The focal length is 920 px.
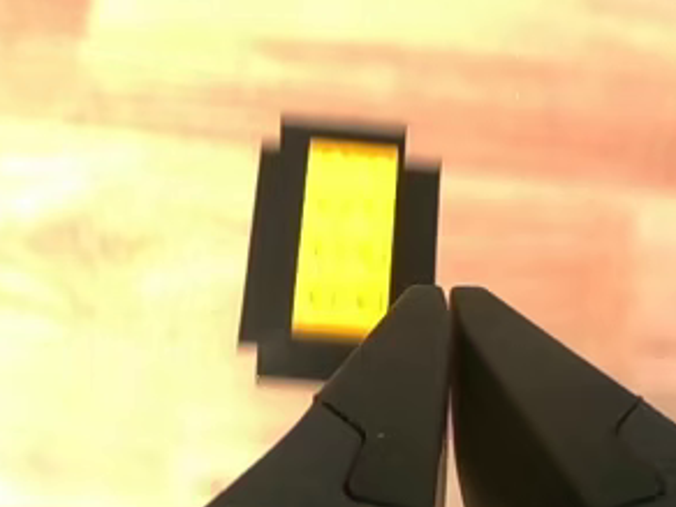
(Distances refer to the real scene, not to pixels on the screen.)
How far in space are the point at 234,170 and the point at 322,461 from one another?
0.948 feet

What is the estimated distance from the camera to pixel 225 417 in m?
0.33

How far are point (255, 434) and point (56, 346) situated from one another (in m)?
0.08

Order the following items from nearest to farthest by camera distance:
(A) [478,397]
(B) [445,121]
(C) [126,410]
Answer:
(A) [478,397], (C) [126,410], (B) [445,121]

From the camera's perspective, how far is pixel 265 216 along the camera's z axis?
1.132 ft

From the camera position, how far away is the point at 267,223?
34.5cm

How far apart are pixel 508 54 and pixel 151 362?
183 millimetres

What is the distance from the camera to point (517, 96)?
0.36 m

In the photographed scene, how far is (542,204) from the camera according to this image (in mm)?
351

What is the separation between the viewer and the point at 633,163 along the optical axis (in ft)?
1.17

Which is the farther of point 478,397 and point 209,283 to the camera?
point 209,283

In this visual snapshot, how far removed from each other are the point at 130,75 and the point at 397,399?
0.995 ft

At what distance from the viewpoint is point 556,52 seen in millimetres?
366

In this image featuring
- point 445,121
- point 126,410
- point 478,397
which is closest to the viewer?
point 478,397

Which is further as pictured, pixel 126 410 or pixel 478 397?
pixel 126 410

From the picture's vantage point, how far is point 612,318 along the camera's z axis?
1.124 feet

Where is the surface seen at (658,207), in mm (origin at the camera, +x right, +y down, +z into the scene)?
(126, -18, 354)

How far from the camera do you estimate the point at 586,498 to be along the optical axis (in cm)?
6.2

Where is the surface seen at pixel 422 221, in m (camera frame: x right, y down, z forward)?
(0.032, -0.013, 0.348)

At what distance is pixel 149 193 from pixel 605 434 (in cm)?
29.2

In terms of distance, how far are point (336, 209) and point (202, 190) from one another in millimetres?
51

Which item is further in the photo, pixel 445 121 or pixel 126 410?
pixel 445 121

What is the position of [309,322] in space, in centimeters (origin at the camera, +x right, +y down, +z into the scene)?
(-1.0, 2.5, 33.7)
